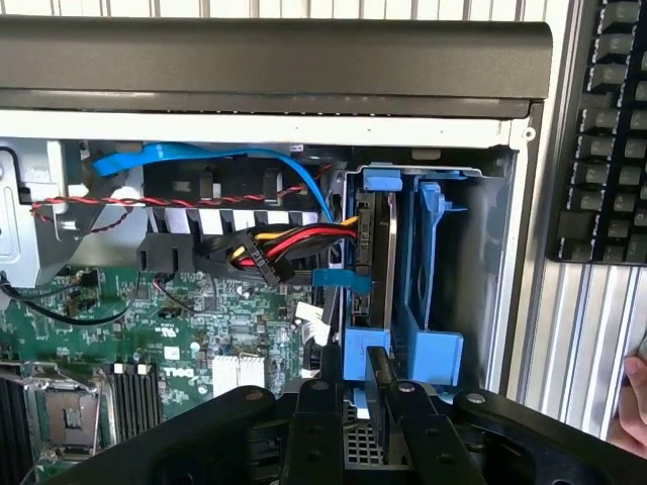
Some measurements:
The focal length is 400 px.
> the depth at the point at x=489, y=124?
Seen from the camera, the point at x=489, y=124 lies at a depth of 15.3 centimetres.
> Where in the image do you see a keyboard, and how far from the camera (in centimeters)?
x=607, y=132, 28.1 centimetres
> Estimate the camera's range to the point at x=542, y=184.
The image puts the point at x=542, y=184 at a depth of 31.7 centimetres.
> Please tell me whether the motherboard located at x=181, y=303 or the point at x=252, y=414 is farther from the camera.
Between the point at x=252, y=414 and the motherboard located at x=181, y=303, the one that lies farther from the camera is the motherboard located at x=181, y=303.
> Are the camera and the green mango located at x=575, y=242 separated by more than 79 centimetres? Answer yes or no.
I can't see the green mango here.
